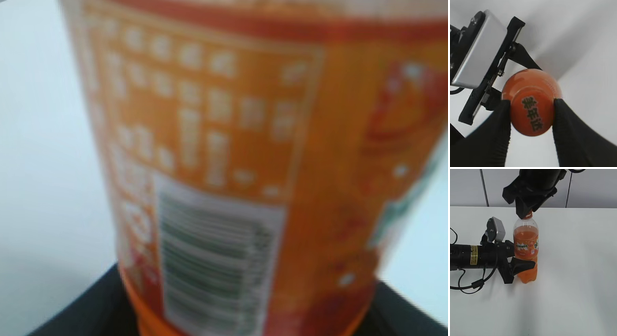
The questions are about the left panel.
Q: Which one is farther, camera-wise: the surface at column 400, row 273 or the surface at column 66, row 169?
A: the surface at column 66, row 169
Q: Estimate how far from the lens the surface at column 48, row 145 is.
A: roughly 23.2 cm
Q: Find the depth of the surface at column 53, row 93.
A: roughly 26.4 cm
